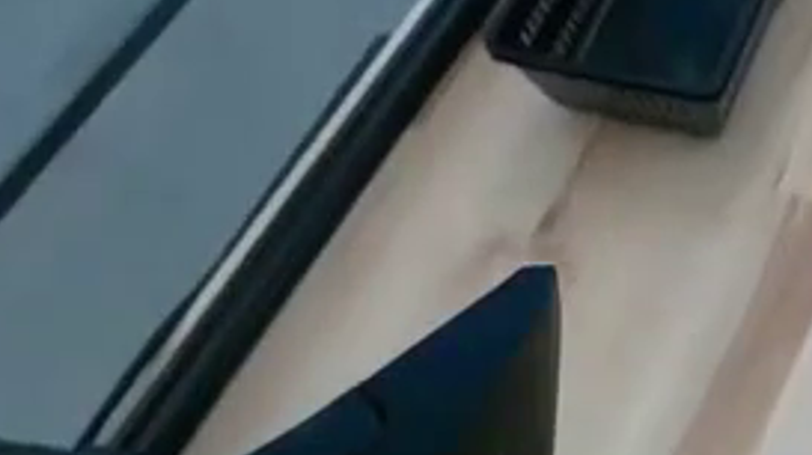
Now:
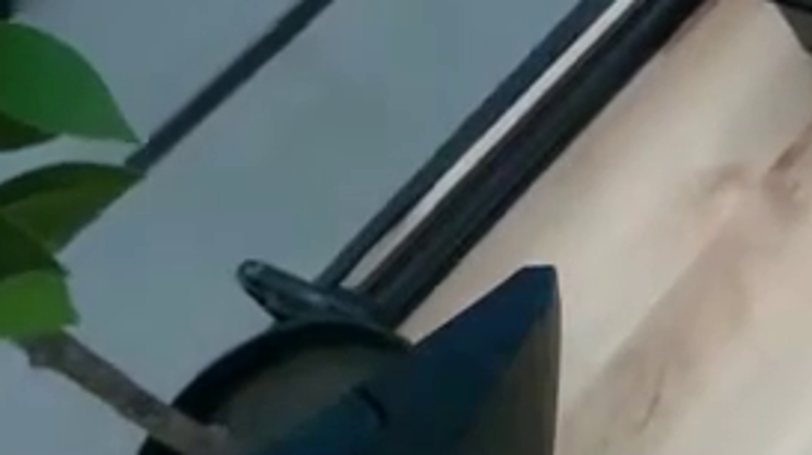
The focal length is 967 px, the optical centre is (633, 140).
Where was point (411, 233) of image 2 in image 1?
[167, 368]
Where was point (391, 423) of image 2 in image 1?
on the gripper
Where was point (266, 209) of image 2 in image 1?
[68, 327]
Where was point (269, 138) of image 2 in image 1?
[60, 249]
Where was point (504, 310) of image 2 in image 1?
on the gripper
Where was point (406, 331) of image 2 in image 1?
out of view
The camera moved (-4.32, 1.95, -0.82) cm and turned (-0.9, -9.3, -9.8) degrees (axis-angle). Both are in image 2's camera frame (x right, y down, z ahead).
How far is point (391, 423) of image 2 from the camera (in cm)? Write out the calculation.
Match in image 1: it moves with the camera, so can't triangulate
Depth ≈ 6.8 cm
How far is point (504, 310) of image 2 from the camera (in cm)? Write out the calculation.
Match in image 1: it moves with the camera, so can't triangulate
Depth ≈ 9.2 cm
